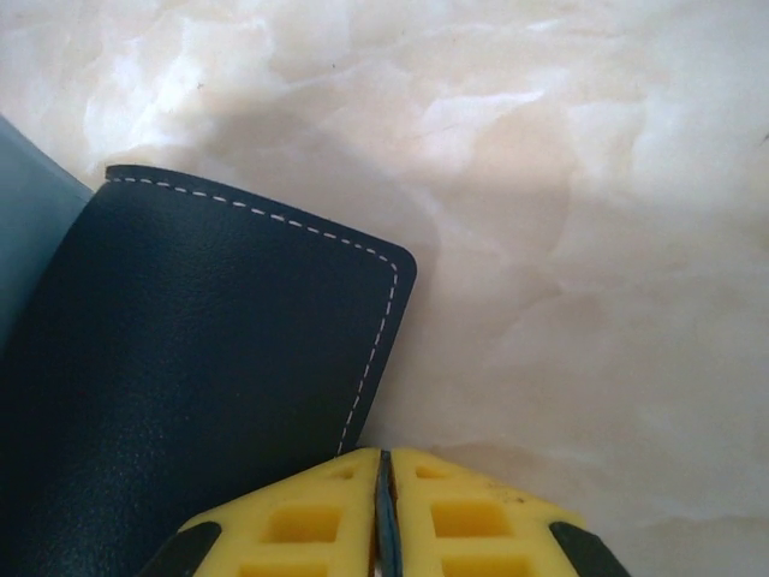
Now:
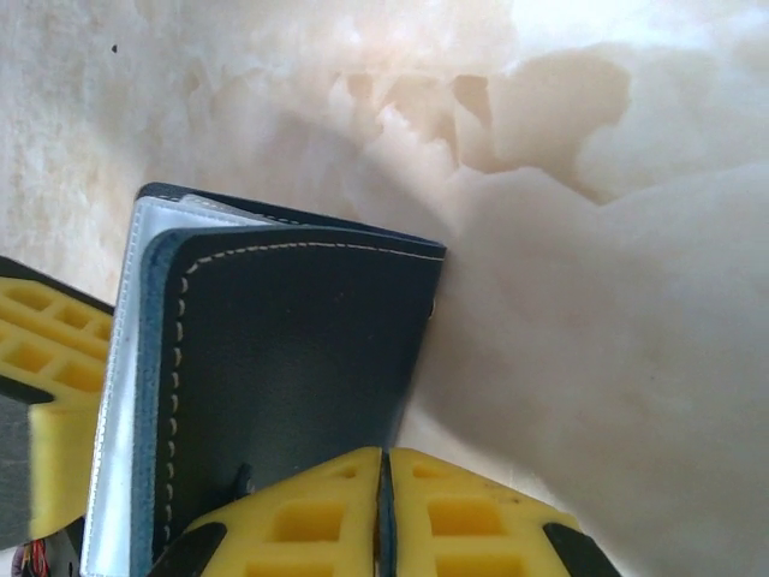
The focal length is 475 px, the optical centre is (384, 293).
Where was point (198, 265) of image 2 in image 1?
moved
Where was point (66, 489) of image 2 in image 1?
out of view
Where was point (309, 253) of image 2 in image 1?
moved
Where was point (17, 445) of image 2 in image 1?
out of view
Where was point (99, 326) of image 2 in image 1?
out of view
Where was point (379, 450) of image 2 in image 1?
on the gripper
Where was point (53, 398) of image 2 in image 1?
out of view
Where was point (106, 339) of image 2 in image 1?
out of view
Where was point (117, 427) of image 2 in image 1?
moved
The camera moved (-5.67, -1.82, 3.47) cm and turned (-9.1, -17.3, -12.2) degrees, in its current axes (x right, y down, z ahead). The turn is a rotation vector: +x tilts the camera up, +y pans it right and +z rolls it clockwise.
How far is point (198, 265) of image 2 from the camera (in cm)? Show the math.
In image 1: it moved, so can't triangulate
Depth ≈ 6.2 cm
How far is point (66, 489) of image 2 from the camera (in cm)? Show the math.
In image 1: out of view, so can't triangulate
Depth ≈ 10.8 cm
